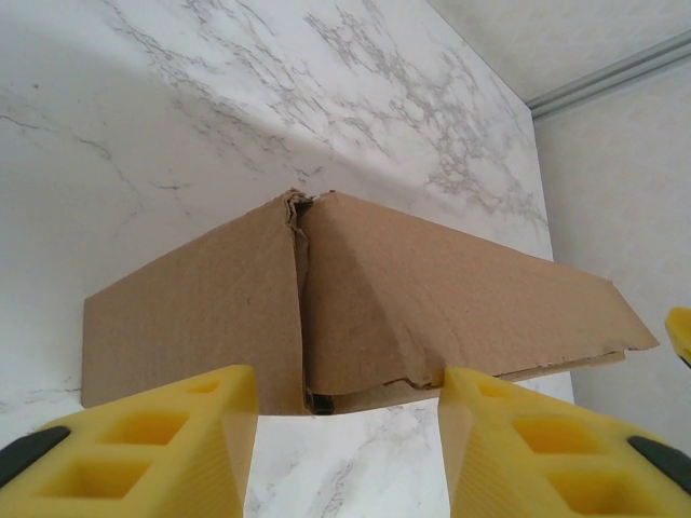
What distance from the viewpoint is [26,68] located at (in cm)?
20.1

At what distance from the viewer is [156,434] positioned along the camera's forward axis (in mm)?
73

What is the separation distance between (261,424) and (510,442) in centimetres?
21.9

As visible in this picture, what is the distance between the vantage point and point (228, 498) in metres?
0.077

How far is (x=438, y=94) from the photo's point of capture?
0.521 metres

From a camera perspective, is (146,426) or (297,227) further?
(297,227)

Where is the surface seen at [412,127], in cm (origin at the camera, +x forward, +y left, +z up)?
(45.8, -7.5, 14.0)

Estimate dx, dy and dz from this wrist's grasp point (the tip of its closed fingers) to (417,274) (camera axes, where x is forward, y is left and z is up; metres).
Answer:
(0.016, -0.018, 0.025)

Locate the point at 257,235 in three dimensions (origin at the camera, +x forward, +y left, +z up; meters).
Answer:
(0.112, 0.023, 0.006)

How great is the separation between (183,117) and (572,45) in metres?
0.684

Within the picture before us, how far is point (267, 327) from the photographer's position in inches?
4.10

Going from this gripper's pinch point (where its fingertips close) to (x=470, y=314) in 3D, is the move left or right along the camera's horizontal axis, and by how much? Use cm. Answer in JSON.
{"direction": "right", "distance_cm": 3.5}

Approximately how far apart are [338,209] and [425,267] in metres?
0.031

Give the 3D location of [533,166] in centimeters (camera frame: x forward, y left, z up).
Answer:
(73.8, -33.3, 15.9)

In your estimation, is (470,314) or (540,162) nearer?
(470,314)

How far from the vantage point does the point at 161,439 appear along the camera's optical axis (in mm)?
74

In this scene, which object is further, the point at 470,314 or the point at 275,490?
the point at 275,490

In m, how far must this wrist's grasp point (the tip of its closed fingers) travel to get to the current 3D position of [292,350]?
0.015

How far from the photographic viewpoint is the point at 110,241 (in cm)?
21.3

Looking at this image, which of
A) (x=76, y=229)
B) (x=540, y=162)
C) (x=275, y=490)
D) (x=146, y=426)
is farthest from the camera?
(x=540, y=162)

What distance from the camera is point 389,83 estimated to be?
44.0 centimetres

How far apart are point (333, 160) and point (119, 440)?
306 millimetres

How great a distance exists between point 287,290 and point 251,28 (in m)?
0.283

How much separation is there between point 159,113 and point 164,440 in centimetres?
22.2

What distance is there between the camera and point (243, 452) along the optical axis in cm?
8.7

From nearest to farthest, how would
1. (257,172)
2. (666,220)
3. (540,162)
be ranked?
(257,172)
(666,220)
(540,162)

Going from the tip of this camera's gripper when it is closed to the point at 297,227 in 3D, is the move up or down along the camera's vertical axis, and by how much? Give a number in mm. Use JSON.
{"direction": "up", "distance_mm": 37}
